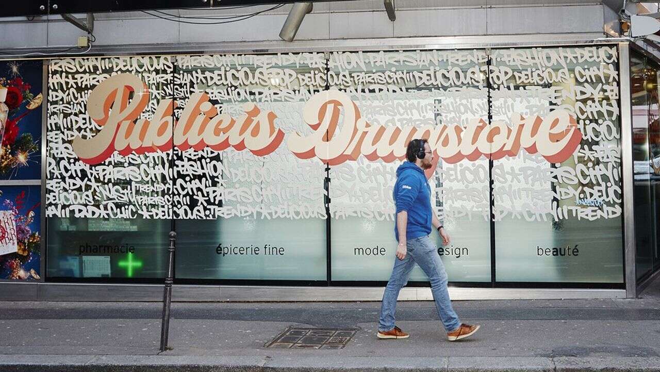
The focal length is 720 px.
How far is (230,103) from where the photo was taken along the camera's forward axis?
10289 millimetres

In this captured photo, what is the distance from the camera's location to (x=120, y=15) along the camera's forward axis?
34.0ft

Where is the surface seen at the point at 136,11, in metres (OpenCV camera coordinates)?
(-2.75, -2.47, 10.18)

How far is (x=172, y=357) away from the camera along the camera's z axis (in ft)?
22.6

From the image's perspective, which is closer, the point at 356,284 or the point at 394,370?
the point at 394,370

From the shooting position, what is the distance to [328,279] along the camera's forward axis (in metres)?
10.1

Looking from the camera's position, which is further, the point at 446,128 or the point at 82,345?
the point at 446,128

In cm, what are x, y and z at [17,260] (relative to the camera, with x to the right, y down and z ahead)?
(-468, 111, 1073)

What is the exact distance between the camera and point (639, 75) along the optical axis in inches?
415

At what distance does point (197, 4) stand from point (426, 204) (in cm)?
375

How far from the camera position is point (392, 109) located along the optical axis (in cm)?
1000

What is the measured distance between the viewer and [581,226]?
9703 mm

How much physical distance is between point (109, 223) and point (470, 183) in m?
5.23

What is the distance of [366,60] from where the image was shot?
10008 millimetres

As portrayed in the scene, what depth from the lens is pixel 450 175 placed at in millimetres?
9898

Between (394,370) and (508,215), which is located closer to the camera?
(394,370)

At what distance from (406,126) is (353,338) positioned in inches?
134

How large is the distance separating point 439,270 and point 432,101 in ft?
11.0

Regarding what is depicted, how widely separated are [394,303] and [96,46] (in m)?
5.94

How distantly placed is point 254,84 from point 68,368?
4.91m

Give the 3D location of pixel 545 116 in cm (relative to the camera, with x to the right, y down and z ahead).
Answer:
(294, -94, 977)
